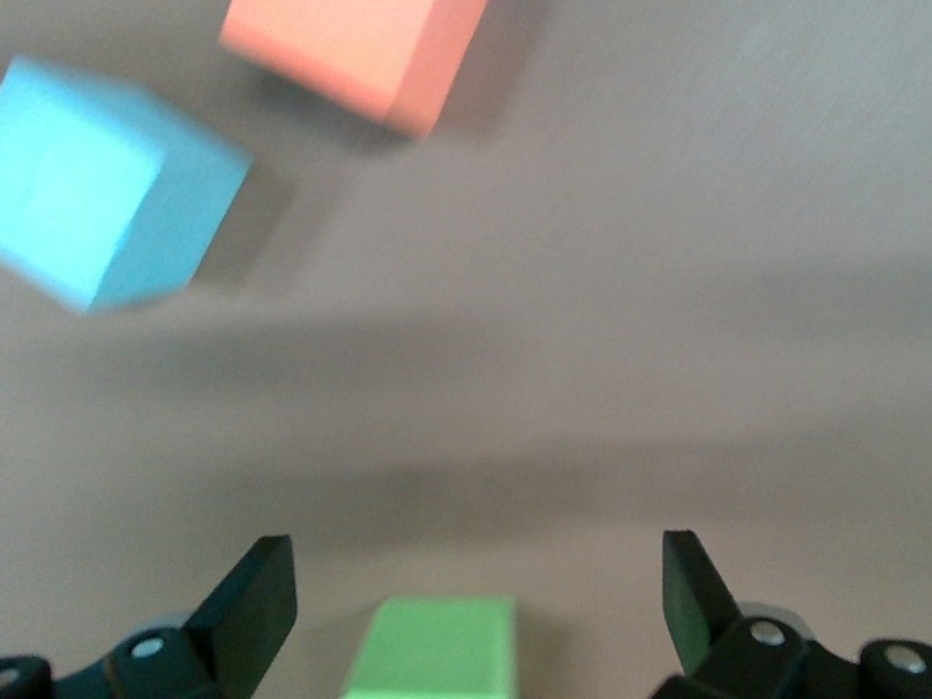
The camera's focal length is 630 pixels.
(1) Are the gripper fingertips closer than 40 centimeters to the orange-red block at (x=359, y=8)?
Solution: yes
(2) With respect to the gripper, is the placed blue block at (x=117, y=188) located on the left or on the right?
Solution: left
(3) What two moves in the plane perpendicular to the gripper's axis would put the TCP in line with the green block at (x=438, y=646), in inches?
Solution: 0.9 inches to the left, then 3.4 inches down
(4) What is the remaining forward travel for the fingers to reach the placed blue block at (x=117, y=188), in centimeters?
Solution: 3.5 centimeters
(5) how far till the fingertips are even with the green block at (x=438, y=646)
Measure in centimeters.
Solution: 8.1 centimeters
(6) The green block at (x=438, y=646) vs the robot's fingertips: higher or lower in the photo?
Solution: lower
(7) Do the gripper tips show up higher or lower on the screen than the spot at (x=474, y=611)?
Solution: higher
